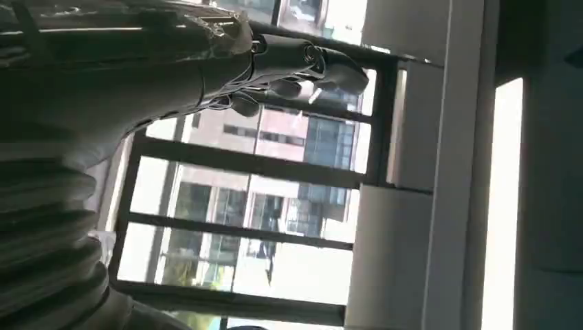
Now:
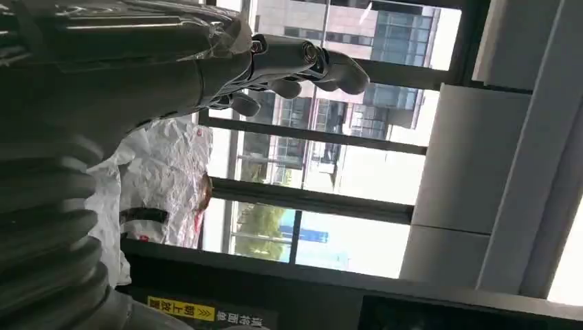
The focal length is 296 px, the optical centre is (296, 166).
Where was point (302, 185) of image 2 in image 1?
[232, 286]
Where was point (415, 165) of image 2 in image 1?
[344, 261]
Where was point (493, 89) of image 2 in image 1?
[403, 189]
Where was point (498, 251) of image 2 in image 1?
out of view
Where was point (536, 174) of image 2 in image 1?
[449, 265]
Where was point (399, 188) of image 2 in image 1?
[331, 287]
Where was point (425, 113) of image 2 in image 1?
[353, 209]
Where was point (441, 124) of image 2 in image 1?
[364, 220]
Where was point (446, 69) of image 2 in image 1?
[363, 172]
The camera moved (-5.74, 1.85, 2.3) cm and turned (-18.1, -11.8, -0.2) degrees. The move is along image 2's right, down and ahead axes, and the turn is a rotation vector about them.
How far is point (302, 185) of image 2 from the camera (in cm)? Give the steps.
In image 1: (232, 286)
Lens distortion: small
Corrected for the turn = (232, 286) rotated by (18.1, 11.8, 0.2) degrees = (296, 185)
Disparity in x = 296 − 302 = -6 px, too small to triangulate
Estimated depth ≈ 228.7 cm
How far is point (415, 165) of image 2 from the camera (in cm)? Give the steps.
In image 1: (344, 261)
Lens distortion: small
Corrected for the turn = (344, 261) rotated by (18.1, 11.8, 0.2) degrees = (406, 167)
Disparity in x = 406 − 415 = -9 px, too small to triangulate
Estimated depth ≈ 210.5 cm
